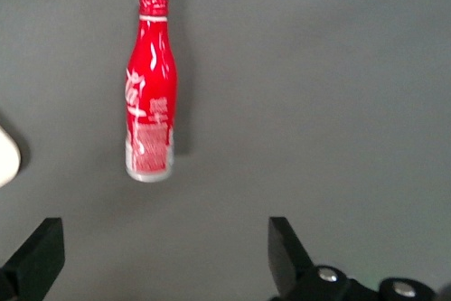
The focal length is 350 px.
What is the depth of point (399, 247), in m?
0.45
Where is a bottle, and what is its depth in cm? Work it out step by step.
Location: (150, 72)
Opposite edges: (125, 88), (176, 88)
Size in the image = 176 - 125 = 51 px
Actual size ≈ 5.0 cm
Distance from the camera = focal length × actual size / size in the image = 350 × 5.0 / 51 = 34.3 cm
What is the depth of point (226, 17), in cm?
35.1
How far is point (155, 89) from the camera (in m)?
0.33
